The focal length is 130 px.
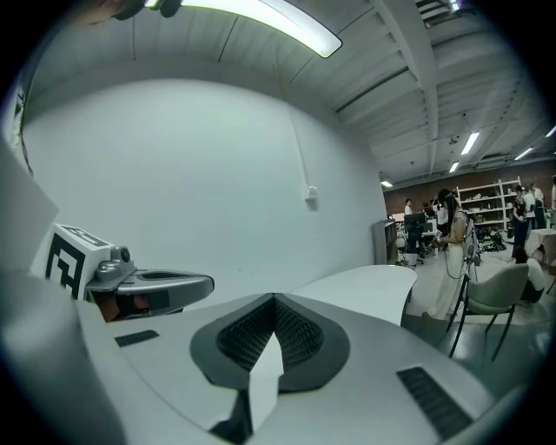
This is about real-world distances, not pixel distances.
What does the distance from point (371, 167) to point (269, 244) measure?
6.744 ft

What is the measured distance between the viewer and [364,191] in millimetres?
1362

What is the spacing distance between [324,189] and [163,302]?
1043mm

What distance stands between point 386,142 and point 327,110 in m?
1.76

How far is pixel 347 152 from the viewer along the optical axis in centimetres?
126.4

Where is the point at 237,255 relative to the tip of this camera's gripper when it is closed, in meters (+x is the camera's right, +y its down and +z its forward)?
(-0.168, 0.071, 0.478)

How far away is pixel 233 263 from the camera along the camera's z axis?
57.0 cm

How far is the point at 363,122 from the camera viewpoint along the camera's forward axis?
1520 mm

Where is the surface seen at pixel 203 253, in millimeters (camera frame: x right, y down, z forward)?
(-303, 107, 511)

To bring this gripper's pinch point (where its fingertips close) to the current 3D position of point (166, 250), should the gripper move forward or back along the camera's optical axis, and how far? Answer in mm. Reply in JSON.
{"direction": "forward", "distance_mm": 327}

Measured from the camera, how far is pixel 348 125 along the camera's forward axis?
1.45m

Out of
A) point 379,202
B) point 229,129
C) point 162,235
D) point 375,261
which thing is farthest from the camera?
point 379,202

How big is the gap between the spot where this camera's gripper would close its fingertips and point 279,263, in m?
0.60

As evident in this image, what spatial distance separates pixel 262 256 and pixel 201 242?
293 mm

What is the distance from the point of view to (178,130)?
468 millimetres

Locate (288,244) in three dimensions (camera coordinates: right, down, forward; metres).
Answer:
(0.073, 0.094, 0.735)

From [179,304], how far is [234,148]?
28.27 inches

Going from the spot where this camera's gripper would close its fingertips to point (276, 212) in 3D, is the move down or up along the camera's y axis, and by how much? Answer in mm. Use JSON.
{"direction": "up", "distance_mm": 137}

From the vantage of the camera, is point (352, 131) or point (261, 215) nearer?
point (261, 215)

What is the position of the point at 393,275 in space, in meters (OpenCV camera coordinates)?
(0.723, 0.288, 0.622)

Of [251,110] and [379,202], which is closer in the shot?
[251,110]

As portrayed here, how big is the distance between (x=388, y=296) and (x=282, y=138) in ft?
3.54

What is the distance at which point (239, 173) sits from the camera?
2.029 ft

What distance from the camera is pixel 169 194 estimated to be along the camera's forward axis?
0.45 meters

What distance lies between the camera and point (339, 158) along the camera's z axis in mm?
1130

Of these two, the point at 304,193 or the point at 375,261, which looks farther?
the point at 375,261

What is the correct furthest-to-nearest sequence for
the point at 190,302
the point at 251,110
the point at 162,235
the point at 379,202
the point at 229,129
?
1. the point at 379,202
2. the point at 251,110
3. the point at 229,129
4. the point at 162,235
5. the point at 190,302
